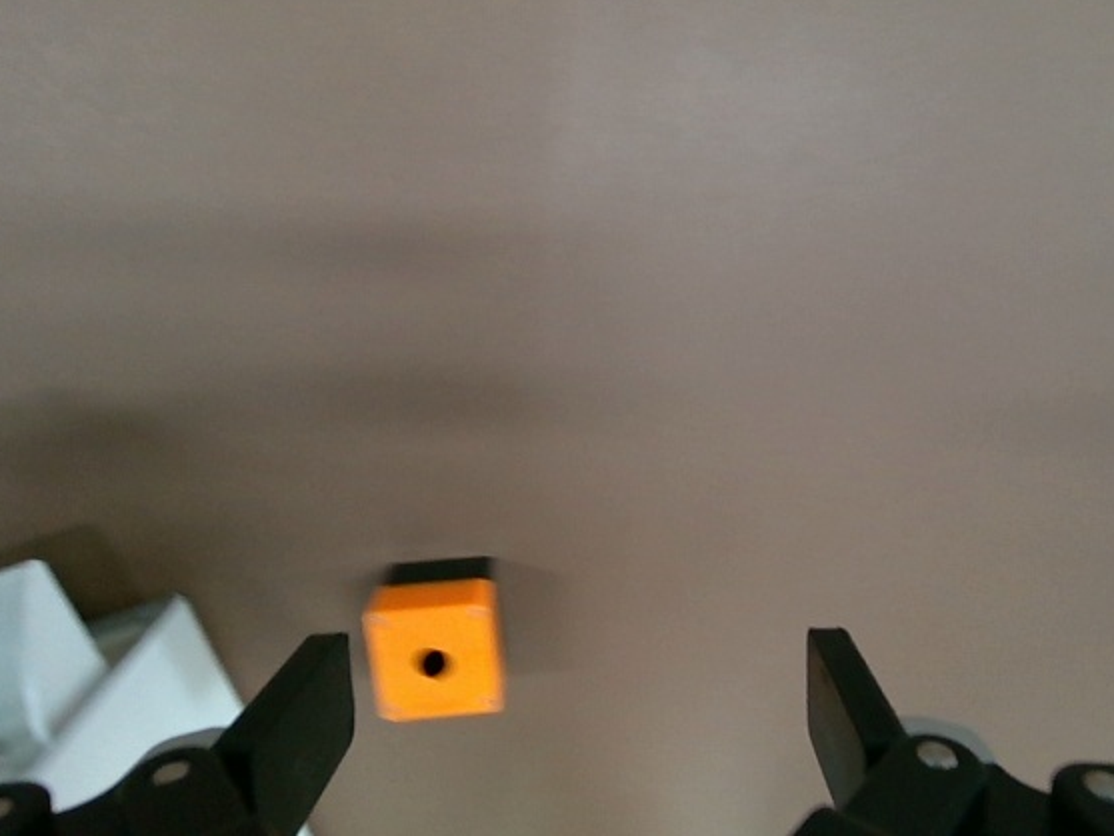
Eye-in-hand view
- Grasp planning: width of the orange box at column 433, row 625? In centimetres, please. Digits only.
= 8.1
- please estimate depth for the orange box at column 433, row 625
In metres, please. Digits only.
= 0.479
